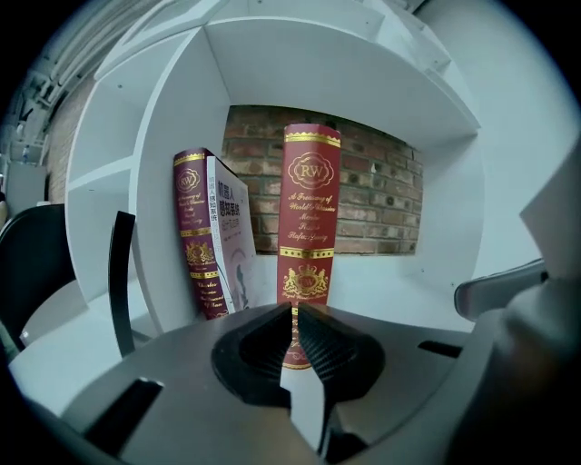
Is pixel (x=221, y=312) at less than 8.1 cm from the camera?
no

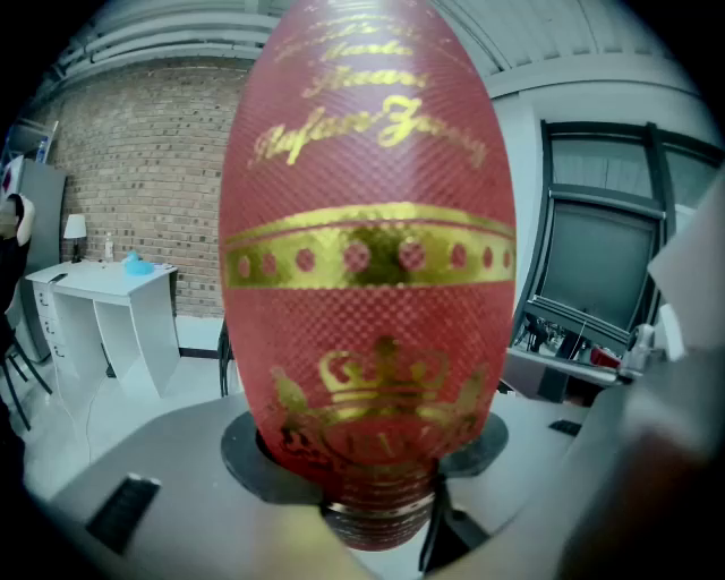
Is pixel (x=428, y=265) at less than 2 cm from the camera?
no

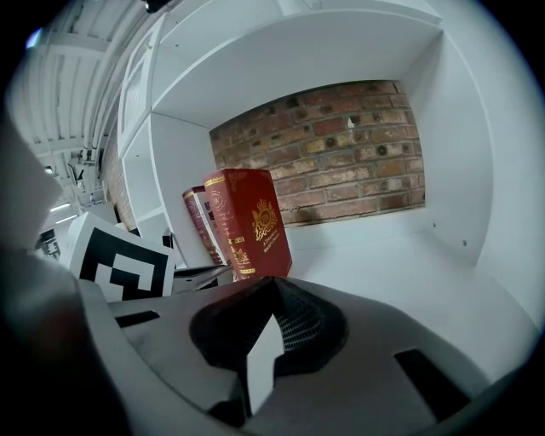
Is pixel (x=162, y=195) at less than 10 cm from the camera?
no

